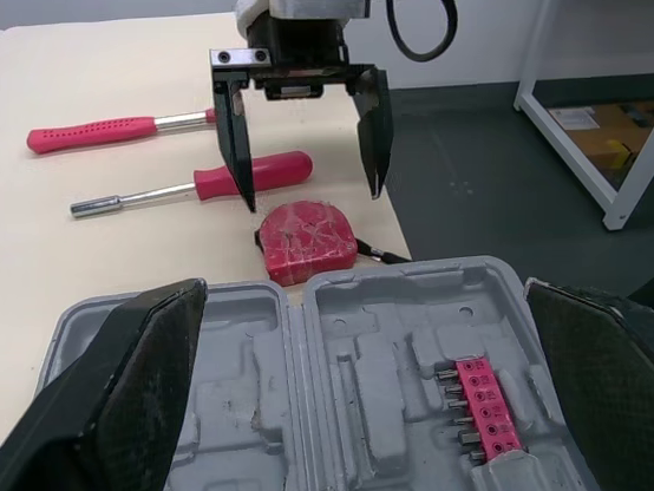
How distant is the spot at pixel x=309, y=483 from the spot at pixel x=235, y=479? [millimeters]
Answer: About 35 millimeters.
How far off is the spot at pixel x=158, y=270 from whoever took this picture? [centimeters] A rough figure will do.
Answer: Somewhere near 29 centimeters.
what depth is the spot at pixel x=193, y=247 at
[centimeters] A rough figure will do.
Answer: 30 centimeters, roughly.
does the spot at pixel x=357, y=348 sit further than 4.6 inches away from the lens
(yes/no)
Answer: Yes.
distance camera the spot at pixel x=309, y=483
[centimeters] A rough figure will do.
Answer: Somewhere near 18 centimeters.
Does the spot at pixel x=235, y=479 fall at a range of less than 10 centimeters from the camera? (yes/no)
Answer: No.
